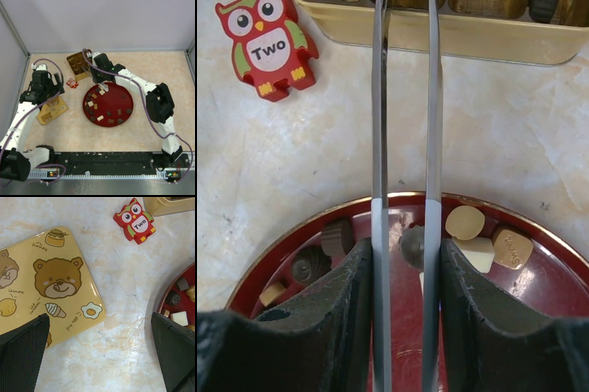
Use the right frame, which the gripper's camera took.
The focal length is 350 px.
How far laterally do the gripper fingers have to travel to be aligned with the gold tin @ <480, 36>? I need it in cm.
About 4.0 cm right.
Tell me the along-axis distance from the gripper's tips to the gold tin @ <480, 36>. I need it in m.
Still 0.122 m.
